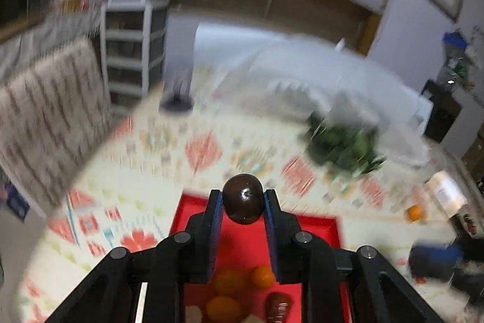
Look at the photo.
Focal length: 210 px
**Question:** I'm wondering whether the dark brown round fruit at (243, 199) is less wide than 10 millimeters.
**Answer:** No

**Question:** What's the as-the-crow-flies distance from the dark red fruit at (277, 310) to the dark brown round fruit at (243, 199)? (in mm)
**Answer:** 176 millimeters

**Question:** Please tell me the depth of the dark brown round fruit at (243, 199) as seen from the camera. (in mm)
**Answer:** 108 millimeters

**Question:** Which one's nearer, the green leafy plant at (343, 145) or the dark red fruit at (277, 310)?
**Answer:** The dark red fruit

